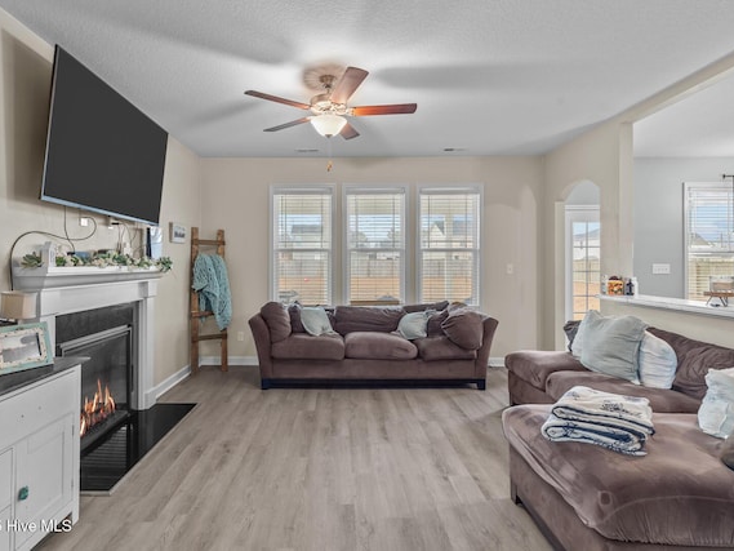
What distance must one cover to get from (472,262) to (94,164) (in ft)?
14.1

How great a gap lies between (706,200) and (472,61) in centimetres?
449

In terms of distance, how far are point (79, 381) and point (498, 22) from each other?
3.04m

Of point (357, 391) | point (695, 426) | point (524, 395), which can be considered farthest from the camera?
point (357, 391)

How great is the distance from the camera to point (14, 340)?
2017 millimetres

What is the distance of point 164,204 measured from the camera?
179 inches

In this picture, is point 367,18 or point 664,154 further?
point 664,154

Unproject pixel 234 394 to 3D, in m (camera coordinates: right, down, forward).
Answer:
(-1.36, 1.21, 4.41)

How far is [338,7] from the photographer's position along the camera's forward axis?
2.35 meters

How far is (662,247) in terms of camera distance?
218 inches

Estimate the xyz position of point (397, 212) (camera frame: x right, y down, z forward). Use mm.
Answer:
(406, -833, 5680)

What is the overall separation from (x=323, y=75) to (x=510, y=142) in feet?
8.92

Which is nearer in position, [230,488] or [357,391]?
[230,488]

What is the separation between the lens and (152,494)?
2457 mm

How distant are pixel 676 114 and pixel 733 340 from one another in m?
2.36

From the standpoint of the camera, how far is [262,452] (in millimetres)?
3036

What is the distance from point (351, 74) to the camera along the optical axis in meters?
2.62

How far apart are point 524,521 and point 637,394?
1.20 meters

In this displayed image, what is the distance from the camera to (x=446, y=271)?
568 centimetres

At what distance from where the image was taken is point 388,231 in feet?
18.6

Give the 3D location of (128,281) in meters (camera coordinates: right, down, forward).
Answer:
(-1.99, 0.05, 3.59)

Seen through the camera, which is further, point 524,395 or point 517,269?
point 517,269

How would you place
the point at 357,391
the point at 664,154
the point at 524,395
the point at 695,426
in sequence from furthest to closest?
the point at 664,154
the point at 357,391
the point at 524,395
the point at 695,426
